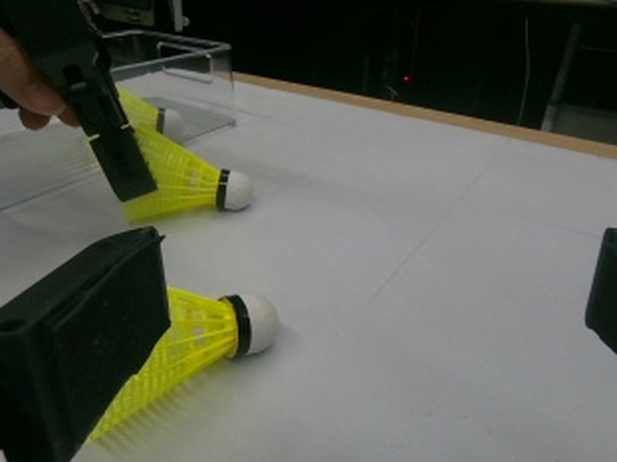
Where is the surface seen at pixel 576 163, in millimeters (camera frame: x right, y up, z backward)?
(234, 59, -360)

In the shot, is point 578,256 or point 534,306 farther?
point 578,256

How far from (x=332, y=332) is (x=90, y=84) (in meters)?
0.165

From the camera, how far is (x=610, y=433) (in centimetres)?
15.7

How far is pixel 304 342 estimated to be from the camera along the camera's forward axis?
0.199 meters

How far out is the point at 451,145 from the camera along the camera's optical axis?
0.393 meters

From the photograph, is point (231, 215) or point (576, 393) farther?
point (231, 215)

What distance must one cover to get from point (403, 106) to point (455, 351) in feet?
1.202

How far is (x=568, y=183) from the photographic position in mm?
329

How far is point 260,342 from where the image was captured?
0.604 feet

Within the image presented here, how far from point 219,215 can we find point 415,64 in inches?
62.48

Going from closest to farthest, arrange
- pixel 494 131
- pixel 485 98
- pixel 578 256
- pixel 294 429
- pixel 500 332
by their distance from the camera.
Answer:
pixel 294 429 < pixel 500 332 < pixel 578 256 < pixel 494 131 < pixel 485 98

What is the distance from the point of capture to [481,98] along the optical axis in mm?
1488

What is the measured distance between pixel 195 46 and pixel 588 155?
38.6 centimetres

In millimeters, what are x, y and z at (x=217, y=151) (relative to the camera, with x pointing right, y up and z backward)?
(-79, 69, -382)

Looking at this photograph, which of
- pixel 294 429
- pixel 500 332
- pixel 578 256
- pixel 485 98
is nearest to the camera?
pixel 294 429

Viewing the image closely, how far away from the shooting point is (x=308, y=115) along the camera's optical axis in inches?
18.21

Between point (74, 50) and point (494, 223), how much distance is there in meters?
0.257

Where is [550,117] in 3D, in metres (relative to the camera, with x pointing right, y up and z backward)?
(0.781, 0.366, -1.332)

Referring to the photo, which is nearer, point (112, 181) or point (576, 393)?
point (576, 393)

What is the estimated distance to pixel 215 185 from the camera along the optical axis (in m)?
0.286

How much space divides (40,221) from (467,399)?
0.275 meters

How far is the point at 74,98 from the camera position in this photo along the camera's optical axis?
21.6cm
